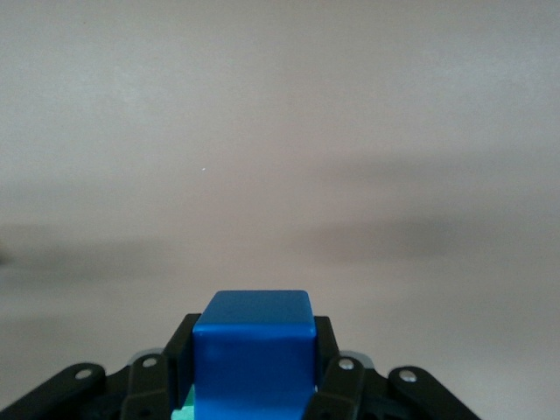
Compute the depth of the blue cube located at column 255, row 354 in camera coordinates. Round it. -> about 13 cm
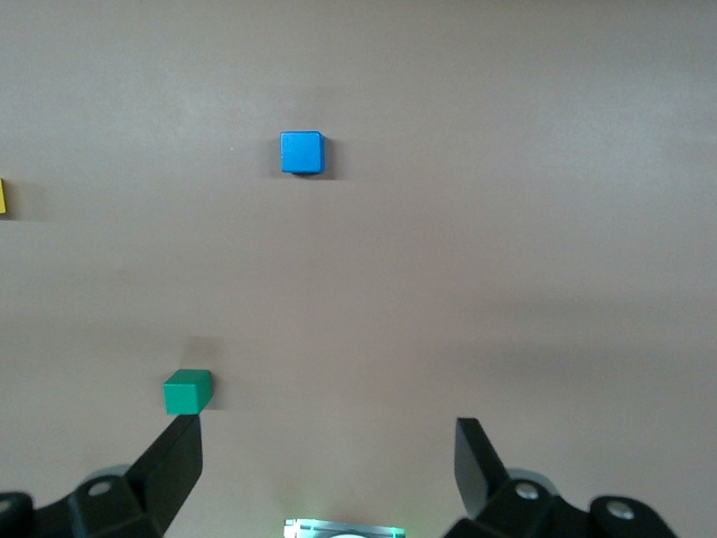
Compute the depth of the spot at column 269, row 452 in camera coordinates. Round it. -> about 68 cm
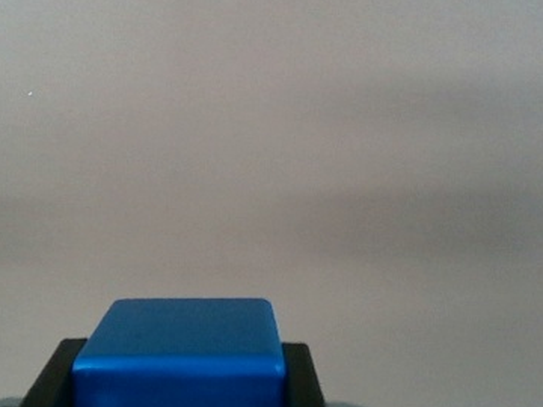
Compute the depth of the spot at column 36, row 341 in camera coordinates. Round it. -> about 49 cm
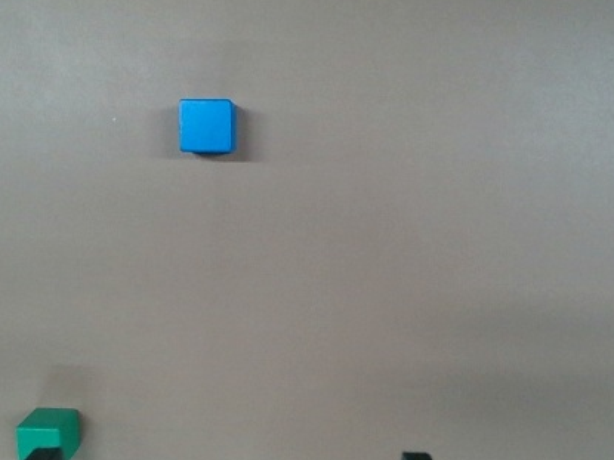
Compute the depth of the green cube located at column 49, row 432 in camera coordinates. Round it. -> about 59 cm
